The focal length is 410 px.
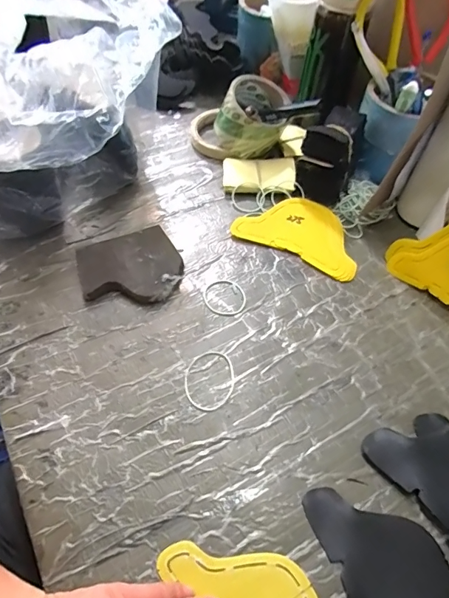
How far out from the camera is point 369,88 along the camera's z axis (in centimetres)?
50.0

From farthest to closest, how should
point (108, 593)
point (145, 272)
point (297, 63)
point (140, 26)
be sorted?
point (297, 63) → point (145, 272) → point (140, 26) → point (108, 593)

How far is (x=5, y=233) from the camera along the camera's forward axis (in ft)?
1.565

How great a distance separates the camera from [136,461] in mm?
353

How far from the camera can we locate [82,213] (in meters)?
0.504

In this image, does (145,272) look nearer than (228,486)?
No

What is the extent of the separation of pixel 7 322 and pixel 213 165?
1.062 feet

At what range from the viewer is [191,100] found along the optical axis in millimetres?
647

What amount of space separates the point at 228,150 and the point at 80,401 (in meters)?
0.371

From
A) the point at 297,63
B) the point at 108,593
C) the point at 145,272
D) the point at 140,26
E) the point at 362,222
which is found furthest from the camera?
the point at 297,63

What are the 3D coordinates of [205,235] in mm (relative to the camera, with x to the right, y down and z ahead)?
(-23, -76, 498)

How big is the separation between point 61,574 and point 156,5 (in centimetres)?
45.8

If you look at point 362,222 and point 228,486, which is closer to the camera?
point 228,486

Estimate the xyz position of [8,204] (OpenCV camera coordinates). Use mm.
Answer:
(-224, -98, 430)

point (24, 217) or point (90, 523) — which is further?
point (24, 217)

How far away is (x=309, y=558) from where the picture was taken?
31.9 cm

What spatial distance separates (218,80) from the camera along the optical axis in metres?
0.638

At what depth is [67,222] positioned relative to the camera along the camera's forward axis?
49.2cm

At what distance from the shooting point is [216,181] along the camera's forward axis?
54.6 centimetres

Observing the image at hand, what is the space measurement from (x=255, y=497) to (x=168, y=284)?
221 millimetres

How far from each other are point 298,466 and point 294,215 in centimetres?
29.2

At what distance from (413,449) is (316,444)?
0.082 meters

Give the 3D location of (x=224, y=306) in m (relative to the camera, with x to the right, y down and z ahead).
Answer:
(0.000, 0.007, 0.443)
